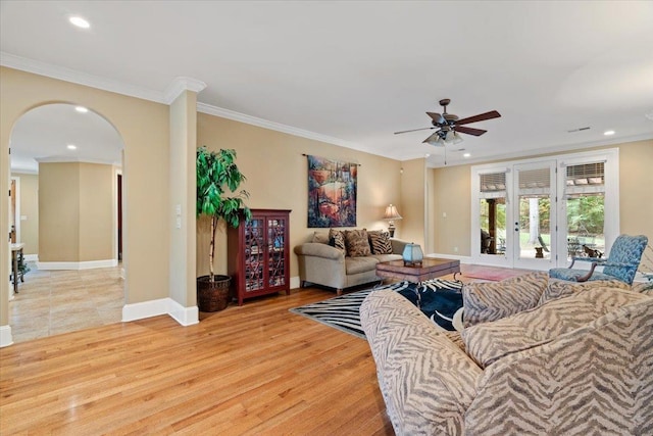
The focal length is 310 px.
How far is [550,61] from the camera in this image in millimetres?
2975

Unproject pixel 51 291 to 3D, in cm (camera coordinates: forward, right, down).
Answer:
(488, -434, 116)

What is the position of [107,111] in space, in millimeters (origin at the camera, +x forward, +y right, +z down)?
(3352, -2371, -1149)

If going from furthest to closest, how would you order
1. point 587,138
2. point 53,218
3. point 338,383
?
point 53,218 → point 587,138 → point 338,383

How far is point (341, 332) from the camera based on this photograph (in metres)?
3.10

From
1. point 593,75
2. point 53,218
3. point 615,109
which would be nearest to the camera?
point 593,75

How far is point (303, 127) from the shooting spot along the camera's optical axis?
502cm

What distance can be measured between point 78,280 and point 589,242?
9864mm

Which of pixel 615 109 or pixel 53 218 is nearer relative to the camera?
pixel 615 109

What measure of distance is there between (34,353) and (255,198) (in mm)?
2840

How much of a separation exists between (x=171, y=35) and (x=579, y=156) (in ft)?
24.1

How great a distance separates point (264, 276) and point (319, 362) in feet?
6.54

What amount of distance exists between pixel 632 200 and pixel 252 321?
6909 millimetres

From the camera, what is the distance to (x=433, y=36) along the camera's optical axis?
2564mm

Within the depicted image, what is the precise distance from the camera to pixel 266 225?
4.27 metres

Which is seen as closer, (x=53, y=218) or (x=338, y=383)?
(x=338, y=383)

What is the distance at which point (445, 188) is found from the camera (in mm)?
8320

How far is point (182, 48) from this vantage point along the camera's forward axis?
9.03 ft

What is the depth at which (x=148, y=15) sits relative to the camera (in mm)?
2307

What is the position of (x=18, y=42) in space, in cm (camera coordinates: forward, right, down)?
(262, -261, -149)

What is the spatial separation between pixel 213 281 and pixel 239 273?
322 millimetres

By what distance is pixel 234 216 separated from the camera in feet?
12.9

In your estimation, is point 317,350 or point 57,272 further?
point 57,272
